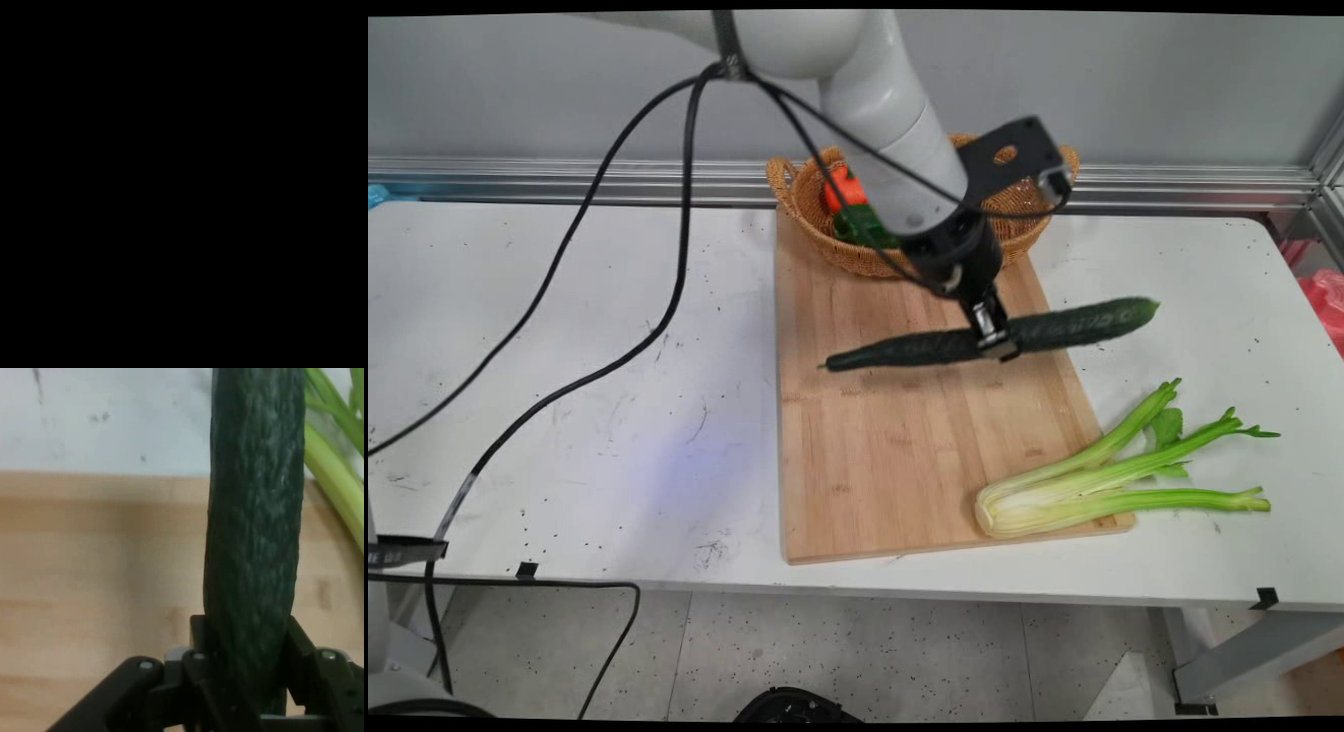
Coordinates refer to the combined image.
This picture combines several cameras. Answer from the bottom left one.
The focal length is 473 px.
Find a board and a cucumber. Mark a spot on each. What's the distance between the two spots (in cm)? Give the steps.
Board: pixel (57, 604), depth: about 31.7 cm
Cucumber: pixel (256, 541), depth: about 14.6 cm
Gap across the image: about 10.7 cm
Depth gap = 31.7 - 14.6 = 17.1 cm
Distance = sqrt(gap across the image^2 + depth gap^2) = sqrt(10.7^2 + 17.1^2) = 20.2 cm
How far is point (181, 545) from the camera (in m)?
0.325
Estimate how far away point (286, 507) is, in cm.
14.7
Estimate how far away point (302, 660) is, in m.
0.141
